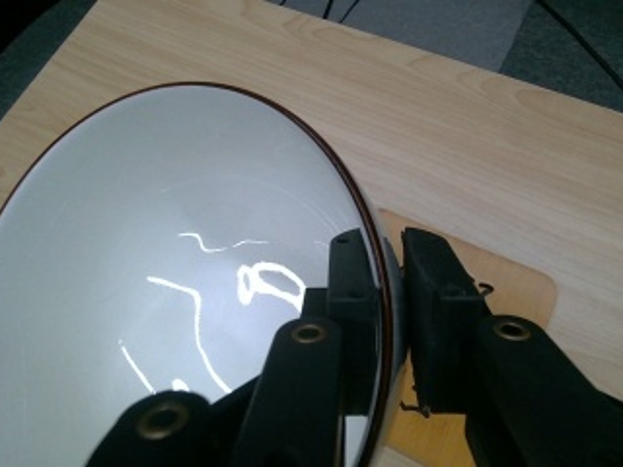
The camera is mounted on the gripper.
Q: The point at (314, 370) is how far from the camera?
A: ~6.1cm.
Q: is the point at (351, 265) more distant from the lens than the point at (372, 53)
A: Nope.
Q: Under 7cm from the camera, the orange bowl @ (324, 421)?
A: This image doesn't seem to have an orange bowl in it.
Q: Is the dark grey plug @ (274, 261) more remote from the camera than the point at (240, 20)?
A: I can't see the dark grey plug here.
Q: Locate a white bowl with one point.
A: (154, 271)
